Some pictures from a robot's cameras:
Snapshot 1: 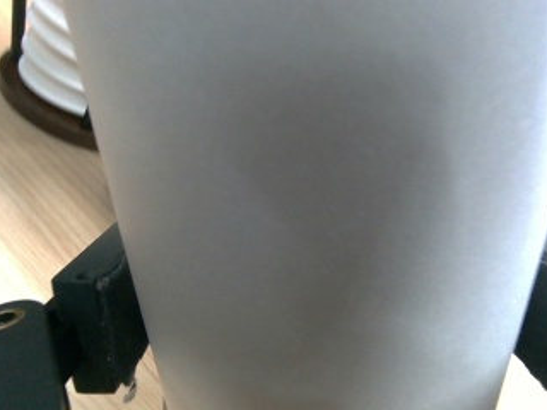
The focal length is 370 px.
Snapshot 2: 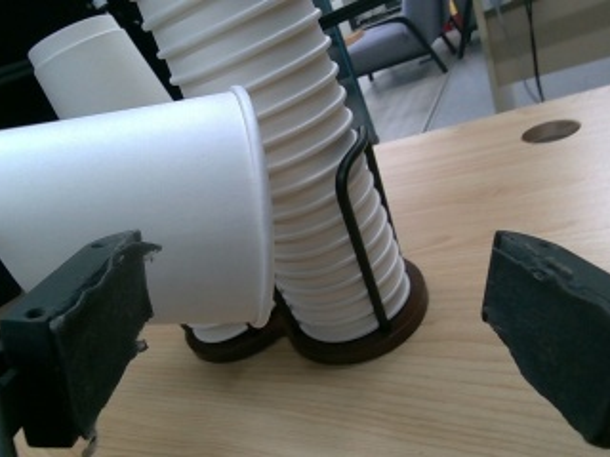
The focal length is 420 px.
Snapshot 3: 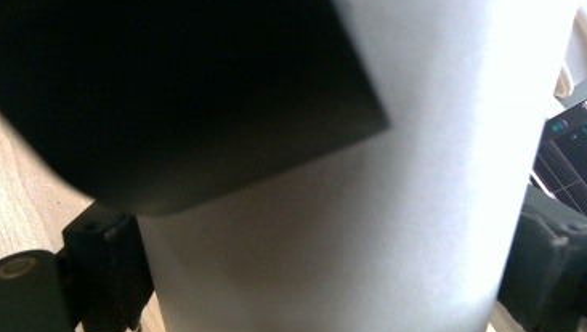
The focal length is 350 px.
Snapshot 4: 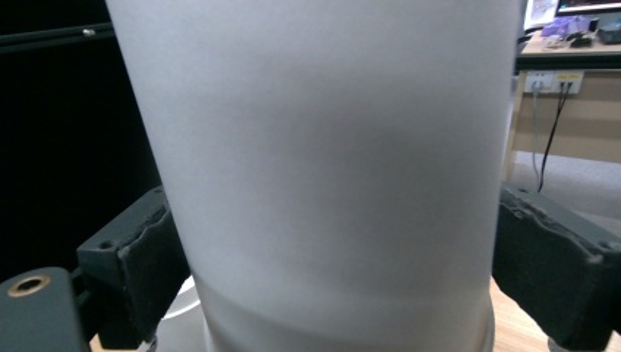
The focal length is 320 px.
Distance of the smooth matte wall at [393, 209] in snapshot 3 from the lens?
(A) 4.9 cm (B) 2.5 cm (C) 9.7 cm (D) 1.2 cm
(A)
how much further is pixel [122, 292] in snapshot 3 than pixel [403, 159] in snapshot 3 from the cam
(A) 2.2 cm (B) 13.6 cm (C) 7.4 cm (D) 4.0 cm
(A)
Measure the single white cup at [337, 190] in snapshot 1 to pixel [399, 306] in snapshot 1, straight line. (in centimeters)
2.0 cm
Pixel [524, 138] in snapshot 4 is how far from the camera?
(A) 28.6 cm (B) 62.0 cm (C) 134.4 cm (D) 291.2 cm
(C)
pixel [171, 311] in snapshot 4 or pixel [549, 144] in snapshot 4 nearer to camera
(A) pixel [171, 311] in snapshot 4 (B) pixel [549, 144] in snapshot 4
(A)
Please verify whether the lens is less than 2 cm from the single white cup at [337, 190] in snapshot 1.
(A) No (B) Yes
(A)
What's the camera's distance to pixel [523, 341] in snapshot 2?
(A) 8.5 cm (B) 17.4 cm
(A)
